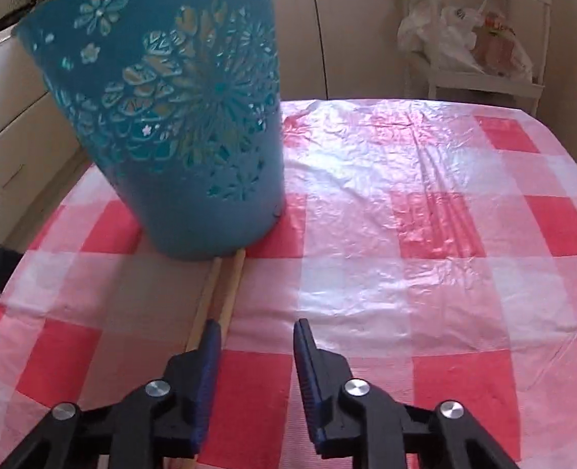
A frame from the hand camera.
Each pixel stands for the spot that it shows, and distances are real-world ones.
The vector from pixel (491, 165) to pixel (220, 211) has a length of 8.3 in.
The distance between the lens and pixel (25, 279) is 7.2 in.
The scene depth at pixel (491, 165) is 8.2 in.
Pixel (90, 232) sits 8.3 in from the camera.
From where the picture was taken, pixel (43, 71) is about 3.4 in away.
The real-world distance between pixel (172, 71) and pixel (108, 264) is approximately 5.7 in.
